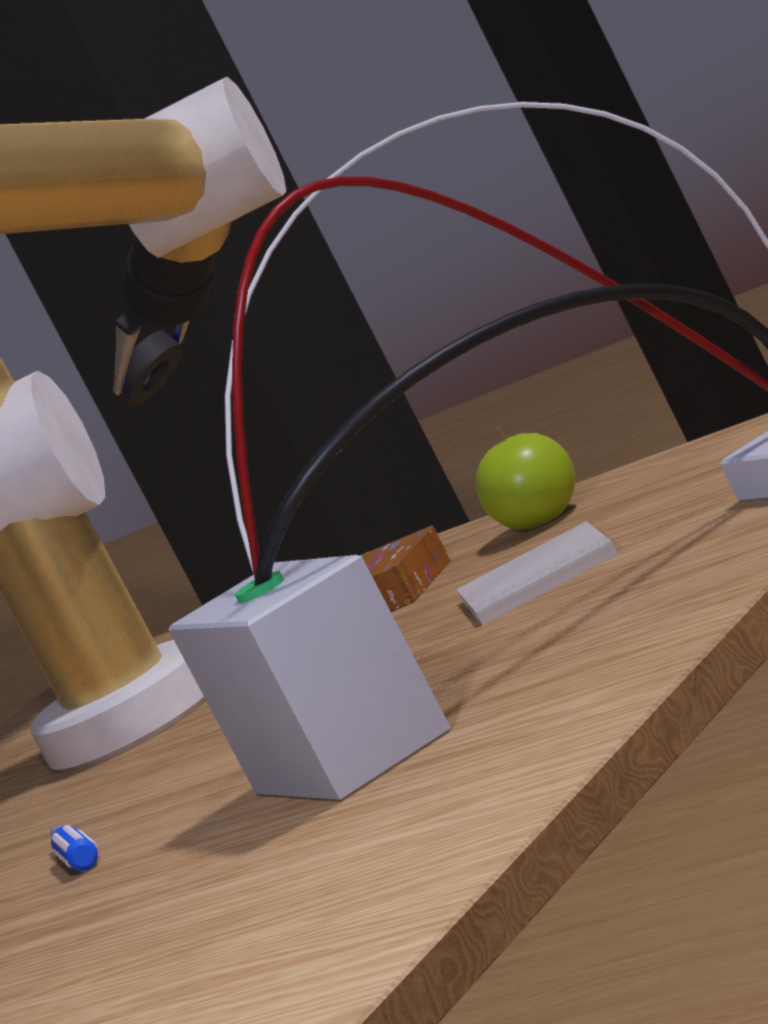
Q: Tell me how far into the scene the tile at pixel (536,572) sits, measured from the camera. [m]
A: 2.1 m
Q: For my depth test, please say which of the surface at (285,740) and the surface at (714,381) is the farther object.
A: the surface at (714,381)
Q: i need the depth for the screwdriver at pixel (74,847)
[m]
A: 2.0 m
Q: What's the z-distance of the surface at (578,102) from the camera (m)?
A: 4.3 m
